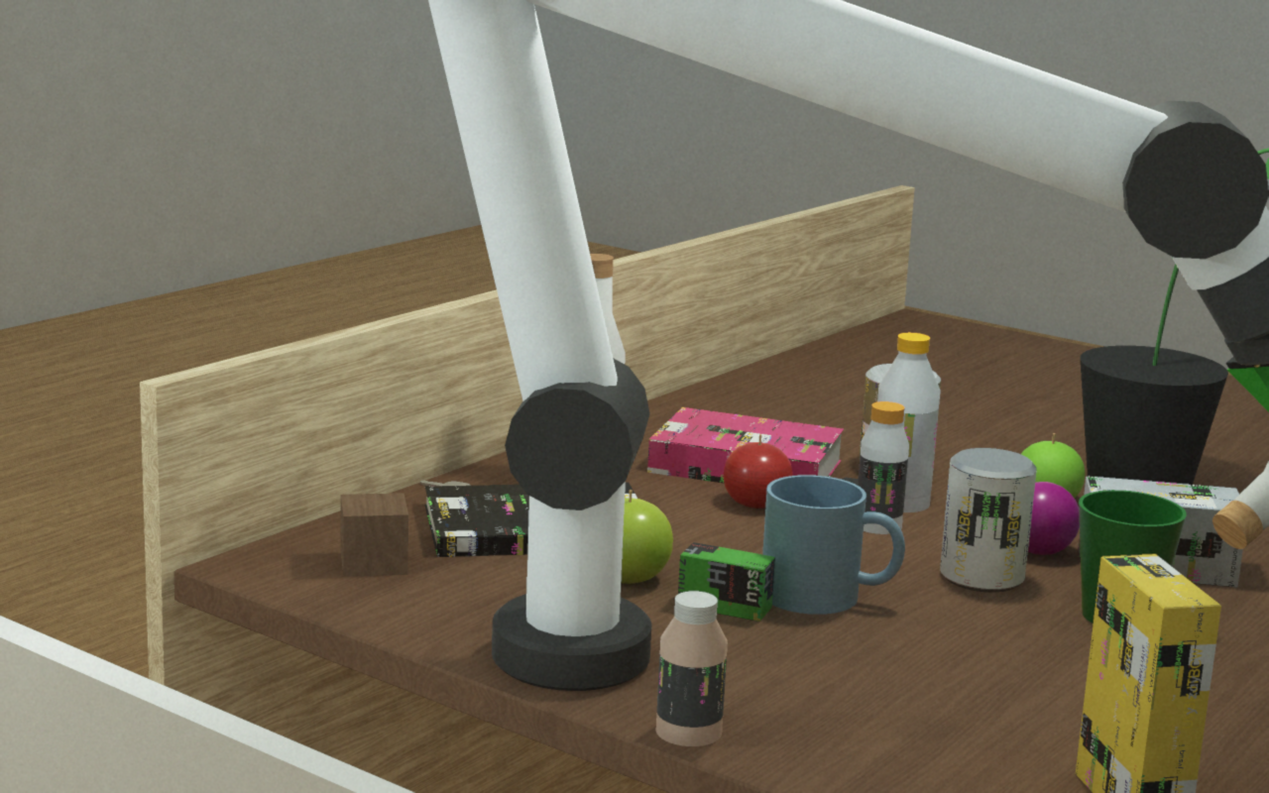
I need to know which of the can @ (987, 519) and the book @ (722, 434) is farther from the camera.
The book.
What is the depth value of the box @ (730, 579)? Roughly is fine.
1.6 m from the camera.
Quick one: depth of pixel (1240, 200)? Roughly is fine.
About 1.3 m from the camera.
